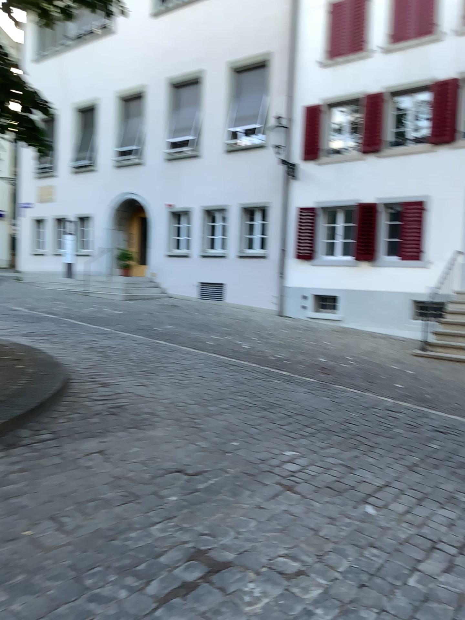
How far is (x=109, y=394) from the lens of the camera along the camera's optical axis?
194 inches

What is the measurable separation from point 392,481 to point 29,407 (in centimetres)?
281

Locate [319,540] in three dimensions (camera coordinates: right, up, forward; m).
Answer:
(0.46, -1.23, 2.68)

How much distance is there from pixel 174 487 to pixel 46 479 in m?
0.75

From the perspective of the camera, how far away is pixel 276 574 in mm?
2330

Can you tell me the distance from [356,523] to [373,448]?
1.59 metres

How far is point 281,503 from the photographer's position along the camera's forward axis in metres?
3.09

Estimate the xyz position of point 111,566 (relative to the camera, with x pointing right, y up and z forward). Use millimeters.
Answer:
(-521, -1142, 2244)

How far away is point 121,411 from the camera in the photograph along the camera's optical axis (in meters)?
4.48

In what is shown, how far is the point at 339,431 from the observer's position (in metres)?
4.82

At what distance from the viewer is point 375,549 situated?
2.65m

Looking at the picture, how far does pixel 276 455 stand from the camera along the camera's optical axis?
156 inches

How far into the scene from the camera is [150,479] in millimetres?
3201

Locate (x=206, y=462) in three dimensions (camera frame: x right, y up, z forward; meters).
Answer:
(-0.18, -1.11, 3.61)

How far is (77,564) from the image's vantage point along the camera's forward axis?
2.23 metres
